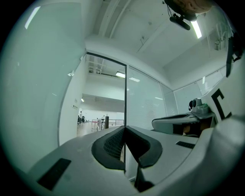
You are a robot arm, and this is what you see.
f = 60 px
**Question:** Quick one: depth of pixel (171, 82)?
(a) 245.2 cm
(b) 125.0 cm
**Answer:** (a) 245.2 cm

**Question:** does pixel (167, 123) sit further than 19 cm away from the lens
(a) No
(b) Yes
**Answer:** (a) No

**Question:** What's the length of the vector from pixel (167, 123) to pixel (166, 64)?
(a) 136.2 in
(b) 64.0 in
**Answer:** (a) 136.2 in

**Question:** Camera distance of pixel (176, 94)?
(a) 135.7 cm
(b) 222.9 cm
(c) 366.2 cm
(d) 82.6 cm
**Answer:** (b) 222.9 cm

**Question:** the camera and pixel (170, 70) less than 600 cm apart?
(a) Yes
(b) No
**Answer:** (a) Yes

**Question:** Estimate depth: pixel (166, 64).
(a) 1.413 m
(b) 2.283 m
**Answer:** (b) 2.283 m

